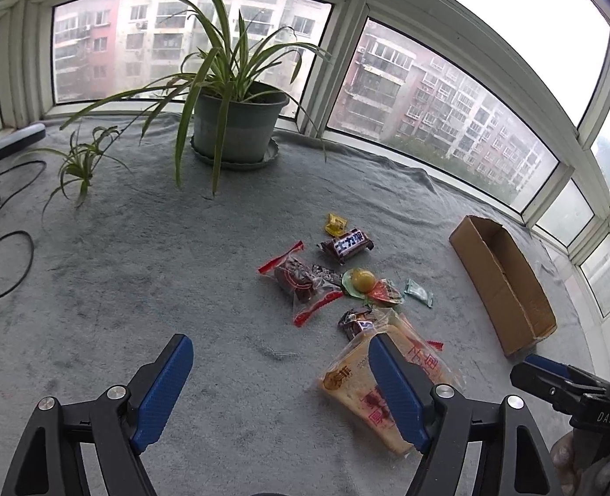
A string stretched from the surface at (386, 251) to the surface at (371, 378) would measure 8.7 inches.
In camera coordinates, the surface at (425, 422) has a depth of 2.5 inches.
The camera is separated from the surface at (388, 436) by 7.0 inches.
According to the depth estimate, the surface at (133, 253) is 9.7 inches from the camera.
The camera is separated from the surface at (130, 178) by 12.6 inches.
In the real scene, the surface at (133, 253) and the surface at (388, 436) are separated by 12.0 inches, point to point.
